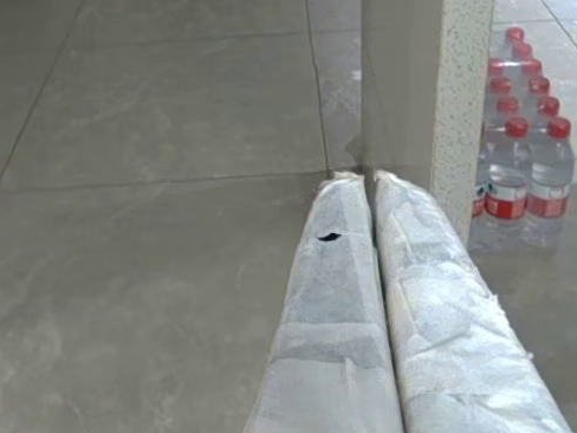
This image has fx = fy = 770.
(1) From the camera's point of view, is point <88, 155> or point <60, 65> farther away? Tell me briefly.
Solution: Probably point <60, 65>.
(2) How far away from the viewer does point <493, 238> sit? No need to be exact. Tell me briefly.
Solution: Approximately 122 centimetres.
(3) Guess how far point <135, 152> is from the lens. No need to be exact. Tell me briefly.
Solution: About 150 centimetres from the camera.
